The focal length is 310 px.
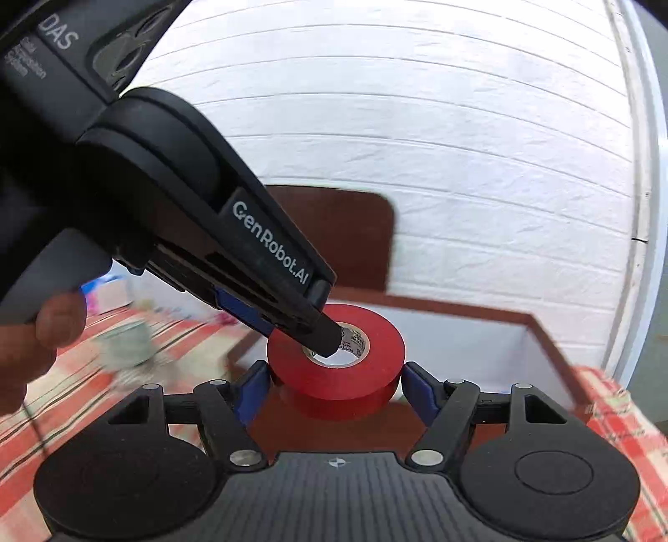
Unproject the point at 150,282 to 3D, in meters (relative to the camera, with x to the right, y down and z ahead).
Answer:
(-0.380, -0.019, 0.540)

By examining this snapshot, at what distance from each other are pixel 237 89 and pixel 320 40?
0.173 metres

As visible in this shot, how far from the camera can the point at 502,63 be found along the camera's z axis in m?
0.362

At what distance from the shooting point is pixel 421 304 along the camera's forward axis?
1.144ft

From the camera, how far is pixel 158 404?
7.2 cm

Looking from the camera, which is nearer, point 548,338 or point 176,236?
point 176,236

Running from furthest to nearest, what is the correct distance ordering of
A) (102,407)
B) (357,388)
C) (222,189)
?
(102,407)
(357,388)
(222,189)

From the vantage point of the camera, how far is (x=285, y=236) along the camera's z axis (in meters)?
0.079

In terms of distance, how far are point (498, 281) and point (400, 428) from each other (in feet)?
1.199

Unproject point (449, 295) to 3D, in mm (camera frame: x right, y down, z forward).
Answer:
(178, 6, 482)

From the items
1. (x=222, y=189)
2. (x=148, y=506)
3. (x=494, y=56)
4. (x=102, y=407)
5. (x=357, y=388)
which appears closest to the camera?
(x=148, y=506)

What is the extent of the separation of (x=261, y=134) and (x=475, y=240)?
395 millimetres

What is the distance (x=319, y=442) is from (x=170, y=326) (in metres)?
0.376

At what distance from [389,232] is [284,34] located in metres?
0.418

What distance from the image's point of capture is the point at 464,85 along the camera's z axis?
1.279 feet

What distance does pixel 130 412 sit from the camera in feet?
0.229

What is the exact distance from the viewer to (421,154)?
43.5cm

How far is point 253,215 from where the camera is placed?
0.229 ft

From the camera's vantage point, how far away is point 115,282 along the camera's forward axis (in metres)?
0.511

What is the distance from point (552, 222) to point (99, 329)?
795mm

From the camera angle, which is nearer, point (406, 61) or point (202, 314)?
point (406, 61)

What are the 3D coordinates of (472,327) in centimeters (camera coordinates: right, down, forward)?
(15.6, 4.1, 33.8)
